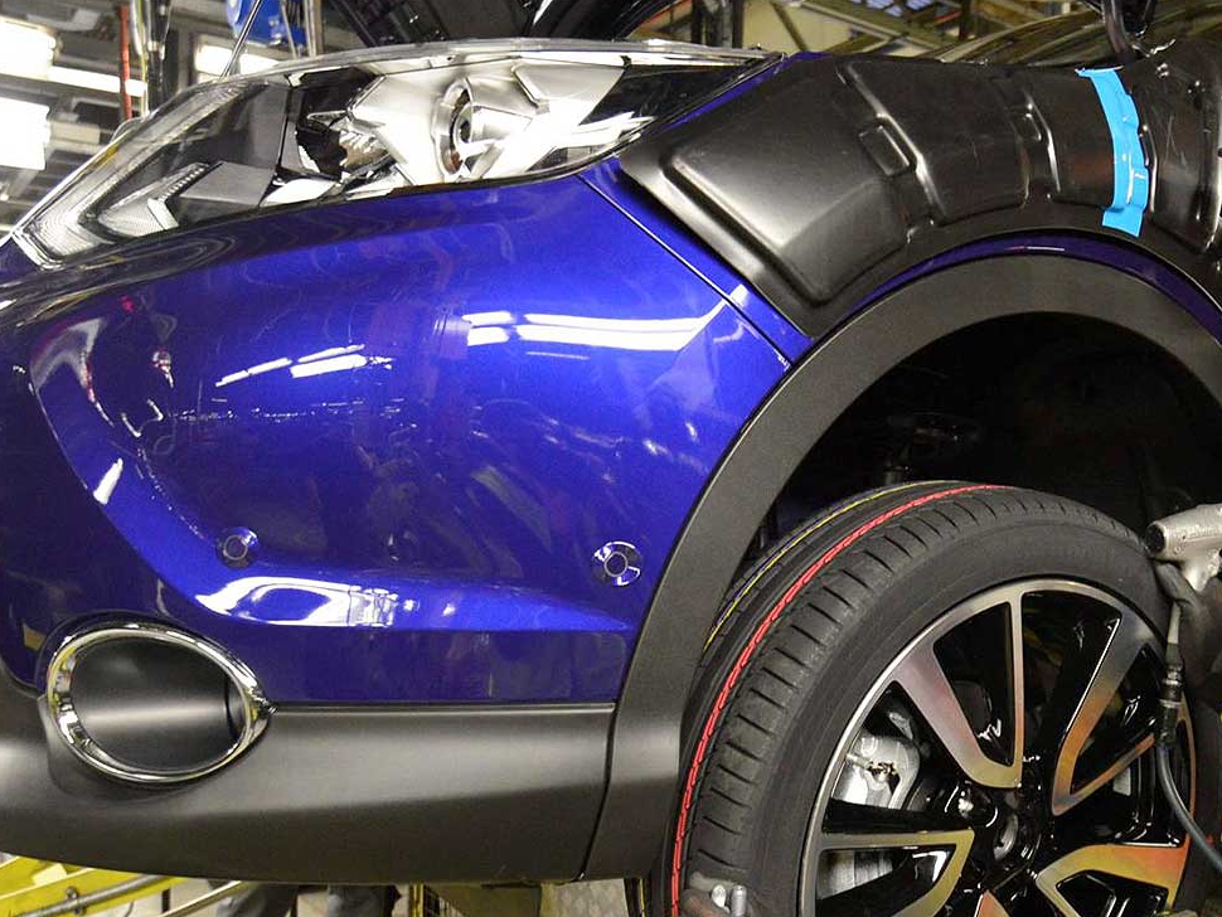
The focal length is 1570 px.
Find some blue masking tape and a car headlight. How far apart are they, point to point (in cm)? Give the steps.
Blue masking tape: pixel (1124, 153), depth ≈ 176.6 cm
Car headlight: pixel (377, 129), depth ≈ 149.4 cm
Offset across the image ≈ 76.2 cm
Depth offset = 176.6 - 149.4 = 27.2 cm
Total distance = √(offset across the image² + depth offset²) = √(76.2² + 27.2²) = 80.9 cm
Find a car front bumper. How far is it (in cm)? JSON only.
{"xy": [251, 799], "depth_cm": 140.8}
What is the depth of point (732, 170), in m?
1.483
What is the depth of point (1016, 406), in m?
2.183
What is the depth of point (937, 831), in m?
1.666
